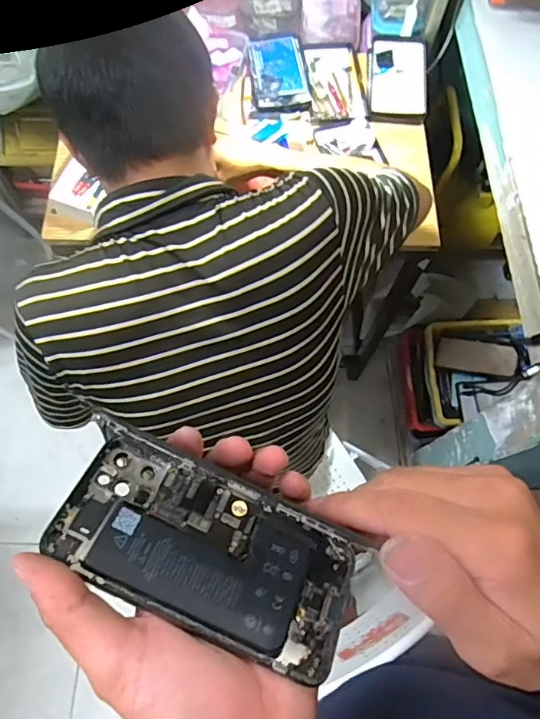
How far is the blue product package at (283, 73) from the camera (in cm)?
94.7
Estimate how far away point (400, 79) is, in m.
0.943
